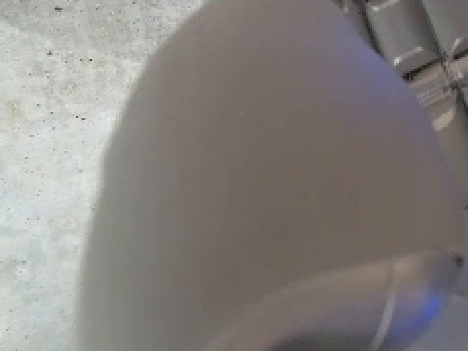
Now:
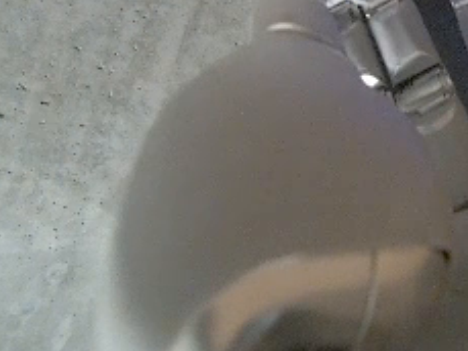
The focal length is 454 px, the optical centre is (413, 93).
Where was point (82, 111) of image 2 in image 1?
out of view
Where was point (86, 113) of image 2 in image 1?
out of view
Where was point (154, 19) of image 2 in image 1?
out of view
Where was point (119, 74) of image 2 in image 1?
out of view
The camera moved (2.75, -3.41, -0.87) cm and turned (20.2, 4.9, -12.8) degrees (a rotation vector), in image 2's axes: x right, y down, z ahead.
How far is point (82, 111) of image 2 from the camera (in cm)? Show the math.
In image 1: out of view, so can't triangulate
Depth ≈ 76.5 cm
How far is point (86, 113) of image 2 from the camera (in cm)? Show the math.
In image 1: out of view, so can't triangulate
Depth ≈ 77.0 cm
